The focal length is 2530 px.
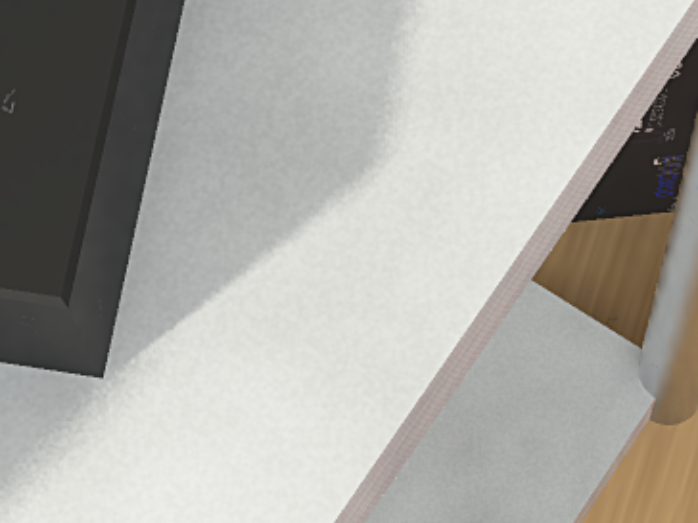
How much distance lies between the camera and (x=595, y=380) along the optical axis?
0.540 metres

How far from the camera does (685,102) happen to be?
50.5 cm

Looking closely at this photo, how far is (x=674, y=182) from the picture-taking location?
550mm

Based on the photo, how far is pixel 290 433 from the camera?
277 mm

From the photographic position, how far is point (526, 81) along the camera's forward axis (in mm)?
289

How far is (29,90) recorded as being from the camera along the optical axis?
26.1 cm

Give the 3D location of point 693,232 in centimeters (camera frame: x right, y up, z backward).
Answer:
(6.0, 0.5, -43.7)

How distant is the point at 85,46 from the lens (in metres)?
0.263

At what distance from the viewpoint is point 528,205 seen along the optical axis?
0.284 metres

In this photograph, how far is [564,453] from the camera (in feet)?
1.756

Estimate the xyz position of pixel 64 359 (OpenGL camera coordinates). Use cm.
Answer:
(-3.1, -1.0, -27.4)
